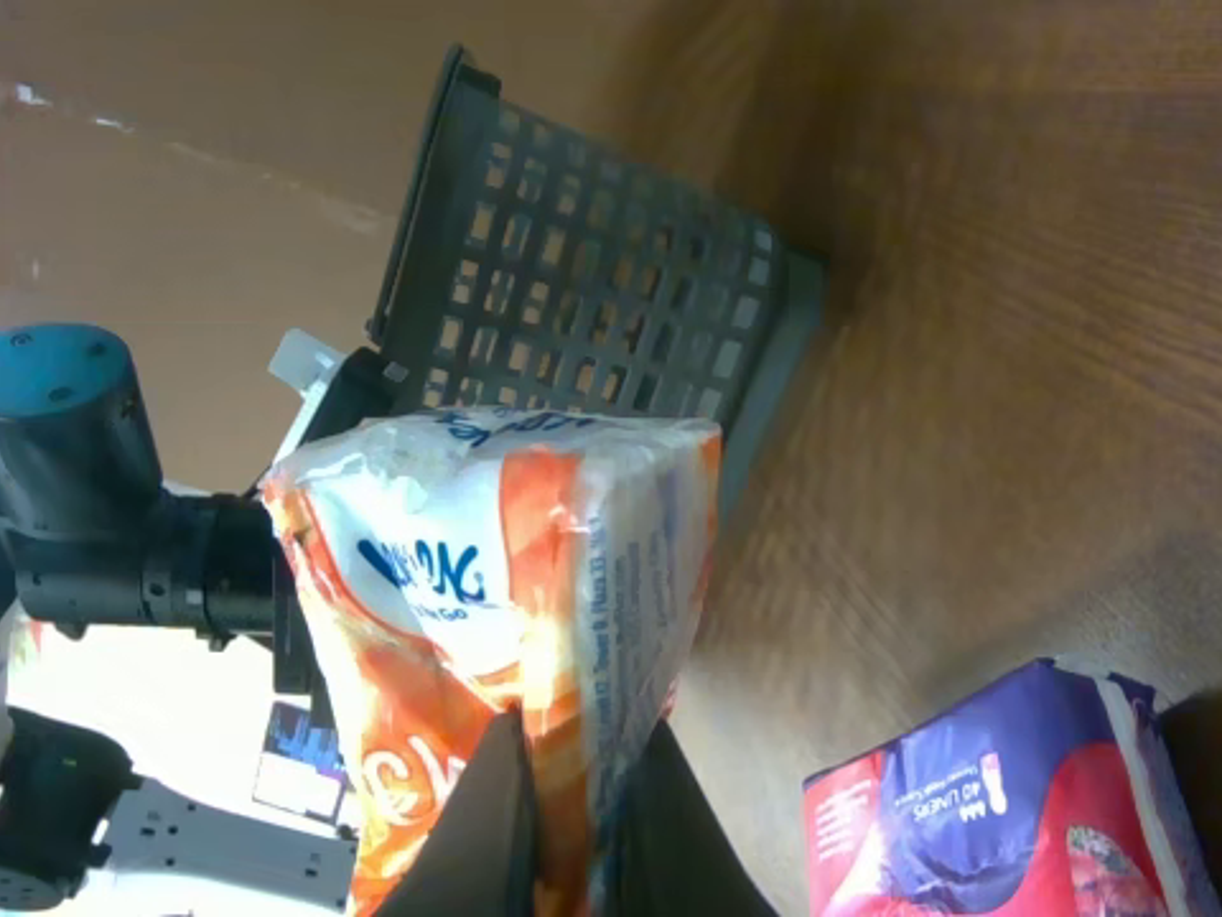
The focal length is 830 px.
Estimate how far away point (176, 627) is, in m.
0.340
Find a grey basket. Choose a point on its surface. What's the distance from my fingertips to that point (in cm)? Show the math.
Where the fingertips would meet: at (576, 759), depth ≈ 9.5 cm
Grey basket: at (594, 291), depth ≈ 53.6 cm
Forward = object depth - fingertip depth = 53.6 - 9.5 = 44.1 cm
Right of the fingertips ≈ 1.1 cm
Down from the fingertips ≈ -14.1 cm
Total distance = sqrt(forward^2 + right^2 + down^2) = sqrt(44.1^2 + 1.1^2 + (-14.1)^2) = 46.3 cm
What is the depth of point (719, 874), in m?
0.060
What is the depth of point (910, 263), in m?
0.475
